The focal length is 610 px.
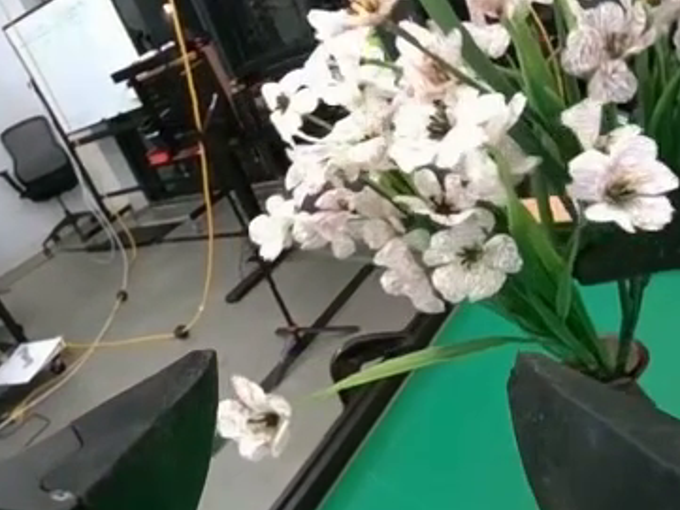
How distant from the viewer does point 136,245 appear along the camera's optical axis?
3.901 m

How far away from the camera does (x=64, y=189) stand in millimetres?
4407

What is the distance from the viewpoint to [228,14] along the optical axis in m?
3.193

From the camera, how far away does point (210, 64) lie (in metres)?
1.998

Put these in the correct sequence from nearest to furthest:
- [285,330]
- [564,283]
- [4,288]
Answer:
[564,283], [285,330], [4,288]

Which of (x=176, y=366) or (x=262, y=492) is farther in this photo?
(x=262, y=492)

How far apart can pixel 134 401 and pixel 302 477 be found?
41.4 centimetres

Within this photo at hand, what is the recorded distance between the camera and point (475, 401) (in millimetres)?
490

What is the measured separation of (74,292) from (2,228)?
3.486ft

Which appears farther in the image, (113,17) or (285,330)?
(113,17)

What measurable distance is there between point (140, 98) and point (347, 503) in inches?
82.16

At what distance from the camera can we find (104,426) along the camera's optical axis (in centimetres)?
7.0

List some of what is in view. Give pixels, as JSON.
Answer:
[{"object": "blossoms", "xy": [462, 207]}]

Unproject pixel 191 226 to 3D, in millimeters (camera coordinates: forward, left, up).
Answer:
(3808, 942, 177)

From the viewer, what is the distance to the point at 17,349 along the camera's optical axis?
9.109ft

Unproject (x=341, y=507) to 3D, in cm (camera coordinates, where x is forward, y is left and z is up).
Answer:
(44.0, -0.1, -18.4)

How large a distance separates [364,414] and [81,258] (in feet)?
13.159

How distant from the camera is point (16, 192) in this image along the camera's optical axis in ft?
13.840
